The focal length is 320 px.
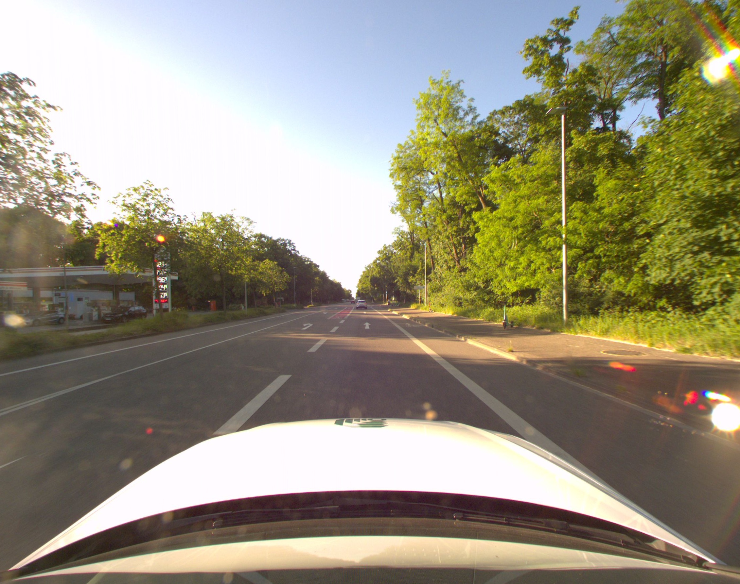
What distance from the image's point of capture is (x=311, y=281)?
6868 centimetres

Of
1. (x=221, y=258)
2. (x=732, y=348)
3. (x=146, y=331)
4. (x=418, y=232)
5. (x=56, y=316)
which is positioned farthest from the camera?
(x=418, y=232)

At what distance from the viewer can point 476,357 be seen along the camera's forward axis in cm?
844

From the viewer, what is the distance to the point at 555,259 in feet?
46.1

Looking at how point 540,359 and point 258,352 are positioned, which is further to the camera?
point 258,352

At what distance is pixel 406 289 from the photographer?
52.4 meters

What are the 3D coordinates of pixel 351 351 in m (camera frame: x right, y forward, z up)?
(-0.57, 9.41, -1.76)

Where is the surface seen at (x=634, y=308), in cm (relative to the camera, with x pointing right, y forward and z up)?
(990, 1239, -61)

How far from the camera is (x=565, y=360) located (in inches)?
289

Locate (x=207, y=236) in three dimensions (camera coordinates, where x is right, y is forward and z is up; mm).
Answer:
(-14925, 28469, 5010)

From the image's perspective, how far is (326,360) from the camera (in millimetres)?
8082

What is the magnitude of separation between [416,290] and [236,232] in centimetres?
2838

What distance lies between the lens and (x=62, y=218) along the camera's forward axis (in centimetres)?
1262

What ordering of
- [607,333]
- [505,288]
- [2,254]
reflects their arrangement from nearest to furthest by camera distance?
[607,333]
[2,254]
[505,288]

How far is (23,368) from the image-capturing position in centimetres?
813

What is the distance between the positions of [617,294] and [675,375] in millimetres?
7826

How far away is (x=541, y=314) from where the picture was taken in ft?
47.4

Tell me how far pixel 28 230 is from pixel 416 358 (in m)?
14.1

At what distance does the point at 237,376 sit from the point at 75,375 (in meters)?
4.00

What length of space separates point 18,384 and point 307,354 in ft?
20.2

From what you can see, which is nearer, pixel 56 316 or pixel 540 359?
pixel 540 359

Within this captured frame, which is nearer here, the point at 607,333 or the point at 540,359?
the point at 540,359

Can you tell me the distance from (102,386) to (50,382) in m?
1.78
